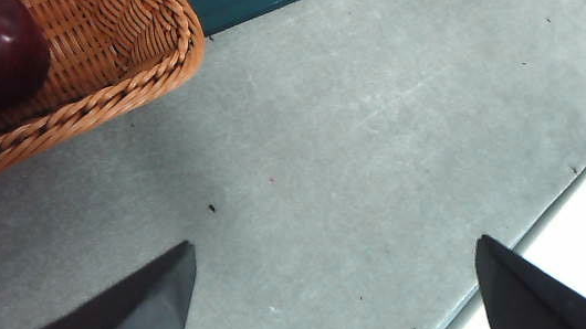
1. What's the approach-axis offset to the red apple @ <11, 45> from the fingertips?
Around 14 centimeters.
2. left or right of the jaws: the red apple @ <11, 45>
Left.
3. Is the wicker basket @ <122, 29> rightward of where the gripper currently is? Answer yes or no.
No.
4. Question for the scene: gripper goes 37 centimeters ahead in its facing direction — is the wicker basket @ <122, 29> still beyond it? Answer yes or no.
No.
